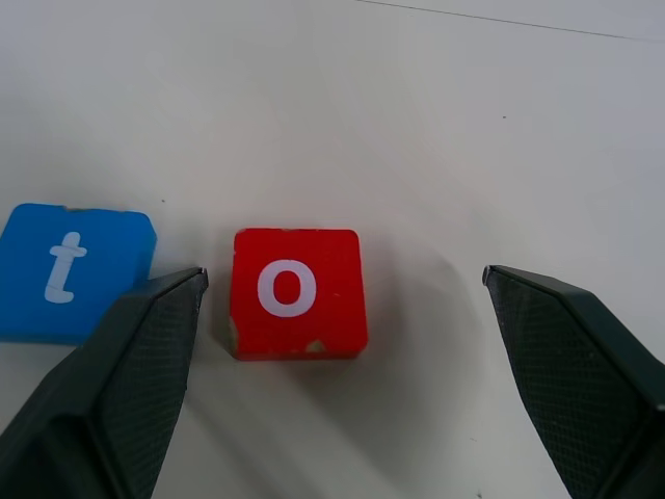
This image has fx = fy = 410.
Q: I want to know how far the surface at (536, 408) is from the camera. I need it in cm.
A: 8.0
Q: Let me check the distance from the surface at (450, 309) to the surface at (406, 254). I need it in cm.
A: 1.9
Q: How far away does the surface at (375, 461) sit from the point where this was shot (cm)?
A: 9.3
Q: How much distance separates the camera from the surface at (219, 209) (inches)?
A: 4.6
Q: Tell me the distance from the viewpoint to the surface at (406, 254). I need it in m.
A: 0.118
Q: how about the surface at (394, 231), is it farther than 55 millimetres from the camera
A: yep
